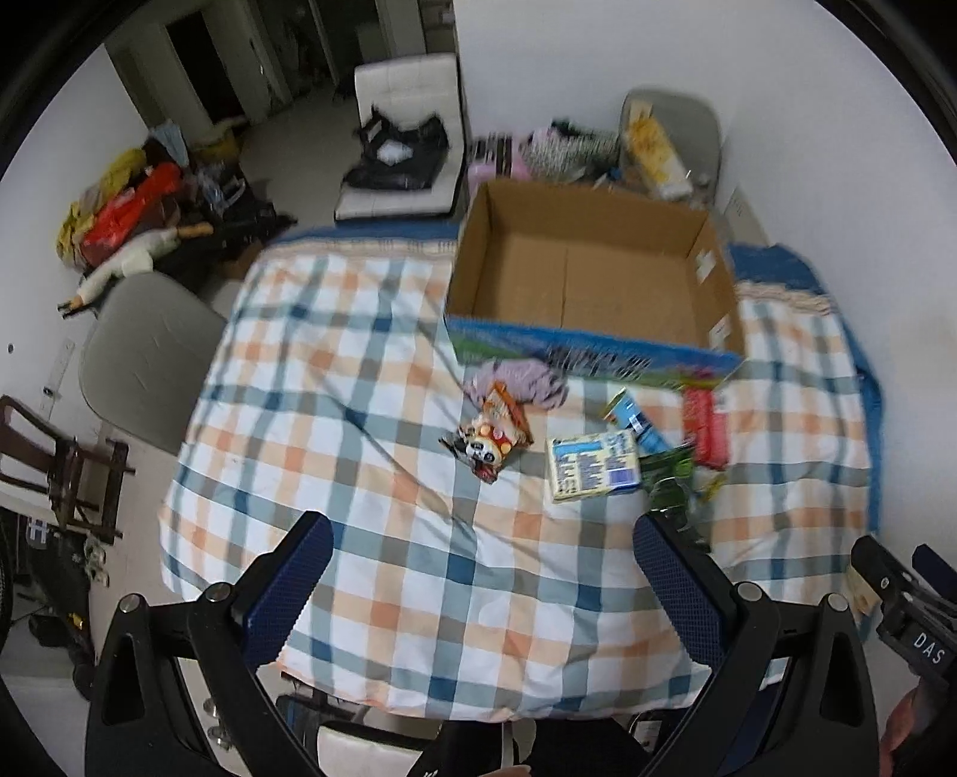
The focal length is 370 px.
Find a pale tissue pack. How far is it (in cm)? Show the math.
Pixel: (593, 467)
Edges: (588, 434), (597, 496)
Size in pixels = √((597 - 588)² + (496 - 434)²) = 63 px
Actual size ≈ 6.3 cm
Depth = focal length × actual size / size in pixels = 370 × 6.3 / 63 = 37.0 cm
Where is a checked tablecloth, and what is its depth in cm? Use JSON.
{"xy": [371, 455], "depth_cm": 39.9}
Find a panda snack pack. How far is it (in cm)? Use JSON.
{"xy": [488, 446], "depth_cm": 36.4}
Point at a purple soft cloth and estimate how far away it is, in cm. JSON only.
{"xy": [524, 383], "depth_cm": 39.0}
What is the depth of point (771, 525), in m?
0.347
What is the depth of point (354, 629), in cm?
32.1
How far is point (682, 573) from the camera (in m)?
0.078
